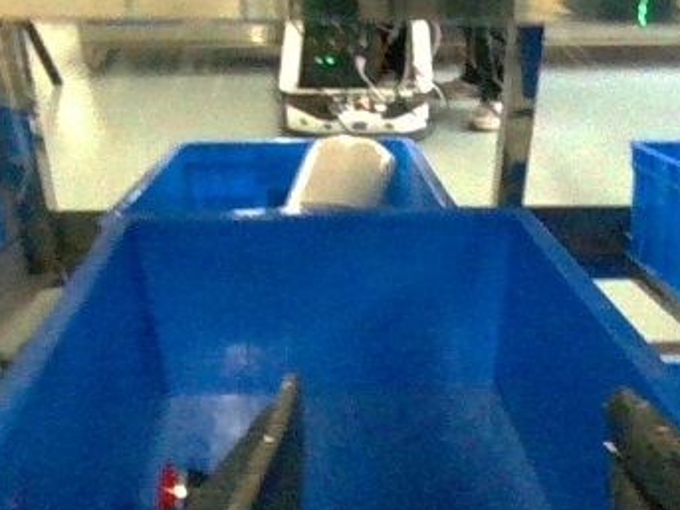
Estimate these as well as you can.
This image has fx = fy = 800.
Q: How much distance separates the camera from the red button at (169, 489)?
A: 55.7 cm
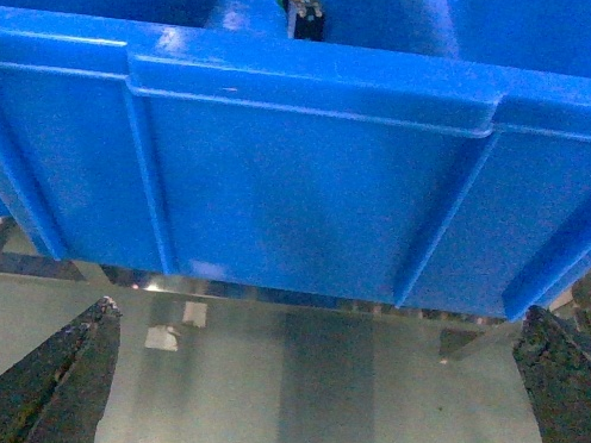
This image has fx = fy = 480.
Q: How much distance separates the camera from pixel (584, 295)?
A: 73.7 cm
